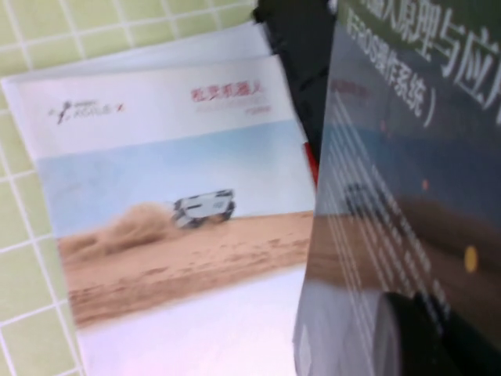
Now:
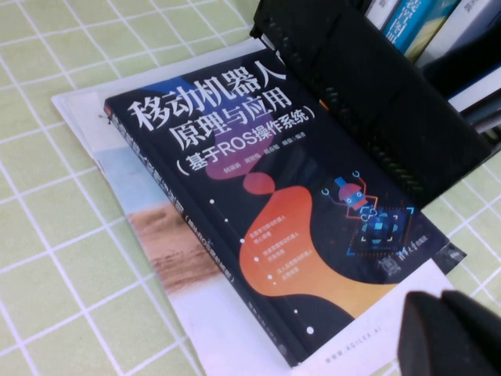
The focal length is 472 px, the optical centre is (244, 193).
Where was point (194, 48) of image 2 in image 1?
[180, 25]
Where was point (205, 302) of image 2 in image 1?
[112, 340]
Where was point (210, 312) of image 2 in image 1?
[113, 350]
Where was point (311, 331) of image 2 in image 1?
out of view
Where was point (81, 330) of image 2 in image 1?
out of view
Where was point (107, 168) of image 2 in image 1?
[45, 177]
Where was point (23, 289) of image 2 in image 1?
out of view
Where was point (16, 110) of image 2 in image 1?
out of view
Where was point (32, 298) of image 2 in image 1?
out of view
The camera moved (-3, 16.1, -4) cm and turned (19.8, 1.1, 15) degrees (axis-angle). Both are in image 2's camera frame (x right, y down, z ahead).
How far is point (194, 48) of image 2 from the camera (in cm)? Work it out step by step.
In image 1: (180, 25)
Lens distortion: small
Without the rotation = (180, 25) rotated by (-19.8, -1.1, -15) degrees = (156, 215)
Shift in y = 215 − 48 = 167 px
Pixels from centre = 215 − 193 = 22 px
Depth = (focal length × move down − pixels from centre × move ahead) ÷ shift = (472 × 16.1 − 22 × (-4)) ÷ 167 = (7599.2 − (-88)) ÷ 167 = 7687.2 ÷ 167 = 46.0 cm
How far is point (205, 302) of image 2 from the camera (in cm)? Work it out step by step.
In image 1: (112, 340)
Lens distortion: small
Without the rotation = (112, 340) rotated by (-19.8, -1.1, -15) degrees = (149, 590)
Shift in y = 590 − 302 = 288 px
Pixels from centre = 590 − 193 = 397 px
Depth = (focal length × move down − pixels from centre × move ahead) ÷ shift = (472 × 16.1 − 397 × (-4)) ÷ 288 = (7599.2 − (-1588)) ÷ 288 = 9187.2 ÷ 288 = 31.9 cm
